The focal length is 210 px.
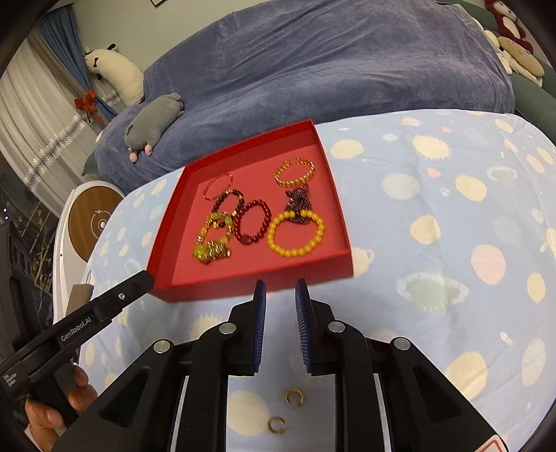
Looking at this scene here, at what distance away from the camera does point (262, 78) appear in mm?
891

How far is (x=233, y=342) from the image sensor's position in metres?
0.074

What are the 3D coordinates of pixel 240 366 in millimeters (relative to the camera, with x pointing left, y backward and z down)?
(14, -65, 47)

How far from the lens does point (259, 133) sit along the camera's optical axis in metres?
0.772

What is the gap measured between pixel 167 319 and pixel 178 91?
4.713 feet

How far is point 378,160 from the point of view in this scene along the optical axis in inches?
10.46

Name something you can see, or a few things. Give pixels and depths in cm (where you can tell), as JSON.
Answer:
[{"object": "yellow bead bracelet", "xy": [296, 234]}, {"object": "dark red bead bracelet", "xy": [253, 222]}, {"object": "gold watch", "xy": [212, 251], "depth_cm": 26.0}, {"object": "red tray", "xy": [163, 236], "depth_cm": 27.7}]

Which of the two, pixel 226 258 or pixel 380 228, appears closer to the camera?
pixel 380 228

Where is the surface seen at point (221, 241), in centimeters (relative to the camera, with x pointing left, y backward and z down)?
(7.6, -27.4, 0.9)

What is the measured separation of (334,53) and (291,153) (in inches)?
33.31

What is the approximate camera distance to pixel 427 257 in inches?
6.75

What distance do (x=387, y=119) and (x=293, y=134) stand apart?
18.4 centimetres

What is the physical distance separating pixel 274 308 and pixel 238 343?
0.435ft

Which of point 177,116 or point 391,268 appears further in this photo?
point 177,116

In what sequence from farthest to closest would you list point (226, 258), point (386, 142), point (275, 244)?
point (386, 142)
point (226, 258)
point (275, 244)

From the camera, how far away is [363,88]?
600 mm

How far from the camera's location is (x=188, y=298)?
231 millimetres

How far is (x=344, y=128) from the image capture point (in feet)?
1.112
